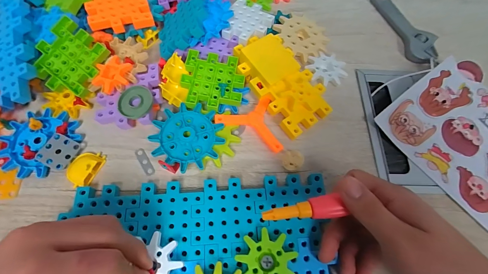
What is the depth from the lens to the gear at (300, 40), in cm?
34.6
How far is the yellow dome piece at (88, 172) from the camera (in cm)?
26.2
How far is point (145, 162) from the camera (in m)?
0.27
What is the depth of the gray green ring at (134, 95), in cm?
27.7
